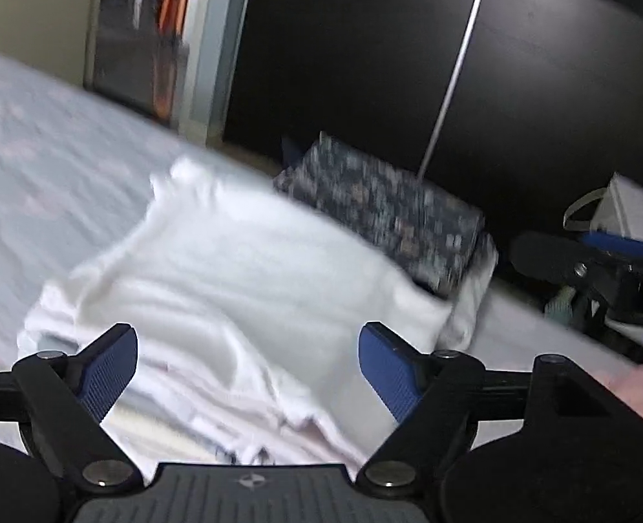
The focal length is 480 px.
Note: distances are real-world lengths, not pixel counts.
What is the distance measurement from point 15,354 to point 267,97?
147.7 cm

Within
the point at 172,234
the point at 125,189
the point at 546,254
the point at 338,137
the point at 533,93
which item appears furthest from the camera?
the point at 338,137

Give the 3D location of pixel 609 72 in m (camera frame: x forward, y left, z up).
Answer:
(1.120, -0.851, 0.505)

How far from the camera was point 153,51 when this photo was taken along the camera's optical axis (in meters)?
2.863

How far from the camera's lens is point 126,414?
0.994 feet

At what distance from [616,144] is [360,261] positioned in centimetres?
122.2

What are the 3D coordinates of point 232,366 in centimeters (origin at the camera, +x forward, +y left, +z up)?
(28.4, 5.2, -6.5)

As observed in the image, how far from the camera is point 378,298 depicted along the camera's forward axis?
1.277 feet

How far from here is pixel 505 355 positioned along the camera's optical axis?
595 millimetres

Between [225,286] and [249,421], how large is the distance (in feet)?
0.360

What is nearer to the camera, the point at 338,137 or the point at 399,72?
the point at 399,72

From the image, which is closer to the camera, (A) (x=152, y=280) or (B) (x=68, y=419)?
(B) (x=68, y=419)

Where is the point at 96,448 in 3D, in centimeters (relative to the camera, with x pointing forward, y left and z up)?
(6.5, 3.4, -3.0)

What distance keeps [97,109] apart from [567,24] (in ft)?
4.124

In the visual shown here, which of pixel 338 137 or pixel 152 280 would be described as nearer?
pixel 152 280

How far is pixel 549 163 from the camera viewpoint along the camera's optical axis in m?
1.340

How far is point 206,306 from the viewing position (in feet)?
1.033

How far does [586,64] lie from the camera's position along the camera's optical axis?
1.146m

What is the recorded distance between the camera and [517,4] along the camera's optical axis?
3.812 feet

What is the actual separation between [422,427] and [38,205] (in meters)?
0.642

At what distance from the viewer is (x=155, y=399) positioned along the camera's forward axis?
0.934 feet

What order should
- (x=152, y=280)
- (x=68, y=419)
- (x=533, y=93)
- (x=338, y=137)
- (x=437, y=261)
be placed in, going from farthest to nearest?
(x=338, y=137) > (x=533, y=93) > (x=437, y=261) > (x=152, y=280) > (x=68, y=419)

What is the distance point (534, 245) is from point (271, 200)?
27.8cm
